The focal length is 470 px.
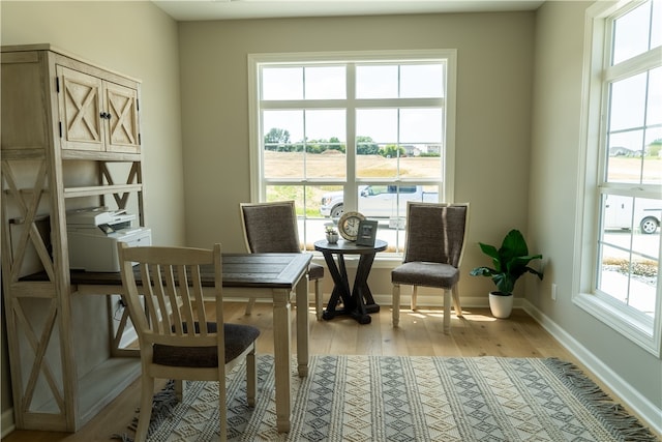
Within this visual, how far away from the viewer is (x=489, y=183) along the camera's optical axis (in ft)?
14.3

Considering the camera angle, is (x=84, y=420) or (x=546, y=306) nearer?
(x=84, y=420)

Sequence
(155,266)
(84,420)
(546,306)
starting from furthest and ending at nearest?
1. (546,306)
2. (84,420)
3. (155,266)

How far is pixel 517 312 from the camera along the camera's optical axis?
4.31m

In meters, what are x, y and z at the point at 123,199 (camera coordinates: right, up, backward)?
(-1.47, 0.15, -3.31)

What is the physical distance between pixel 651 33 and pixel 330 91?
261cm

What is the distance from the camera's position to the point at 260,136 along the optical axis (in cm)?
458

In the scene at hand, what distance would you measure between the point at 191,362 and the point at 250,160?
2.71m

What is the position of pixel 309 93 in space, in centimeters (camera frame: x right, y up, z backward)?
(-20, 123, -451)

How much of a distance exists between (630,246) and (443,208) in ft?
5.34

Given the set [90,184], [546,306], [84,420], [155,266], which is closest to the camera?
[155,266]

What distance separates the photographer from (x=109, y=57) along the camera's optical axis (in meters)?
3.34

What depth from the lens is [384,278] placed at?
4.54 m

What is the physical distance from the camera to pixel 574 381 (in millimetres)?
2867

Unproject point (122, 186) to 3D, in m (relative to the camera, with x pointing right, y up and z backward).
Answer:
(-1.25, 0.20, -2.80)

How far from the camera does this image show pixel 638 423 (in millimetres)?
2389

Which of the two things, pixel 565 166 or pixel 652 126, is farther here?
pixel 565 166

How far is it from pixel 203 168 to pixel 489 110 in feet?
9.12

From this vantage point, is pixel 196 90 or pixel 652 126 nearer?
pixel 652 126

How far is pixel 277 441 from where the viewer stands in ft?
7.43

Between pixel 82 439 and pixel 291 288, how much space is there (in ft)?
4.22

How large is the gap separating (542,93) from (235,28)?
2.84m

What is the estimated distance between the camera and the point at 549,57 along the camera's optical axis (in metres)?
3.84
